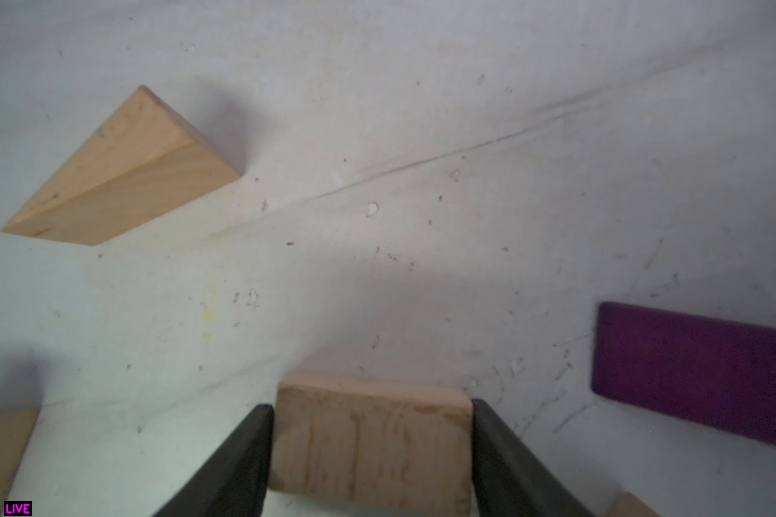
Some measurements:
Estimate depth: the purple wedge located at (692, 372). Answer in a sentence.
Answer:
It's 3.4 inches away.
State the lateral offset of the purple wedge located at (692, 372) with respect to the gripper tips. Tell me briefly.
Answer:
From here, 3.8 inches to the right.
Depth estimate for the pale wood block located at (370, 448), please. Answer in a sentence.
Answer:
It's about 3.2 inches away.
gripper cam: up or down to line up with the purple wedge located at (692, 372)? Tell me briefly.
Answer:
Up.
